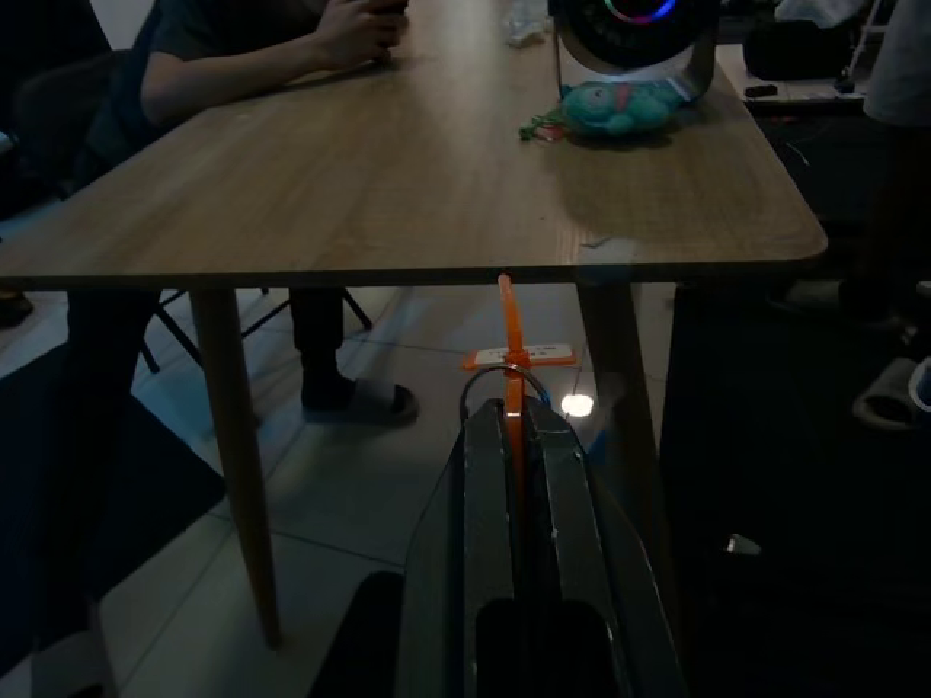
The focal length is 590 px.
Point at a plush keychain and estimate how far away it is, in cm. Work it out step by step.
Position in the image: (592, 108)
Endpoints: (599, 81), (603, 136)
Size in the image = √((603 - 599)² + (136 - 81)²) = 55 px
Actual size ≈ 4.4 cm
Depth = focal length · actual size / size in the image = 590 · 4.4 / 55 = 47.2 cm
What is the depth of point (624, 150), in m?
0.49
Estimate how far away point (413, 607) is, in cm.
6.9
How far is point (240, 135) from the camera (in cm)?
68.5
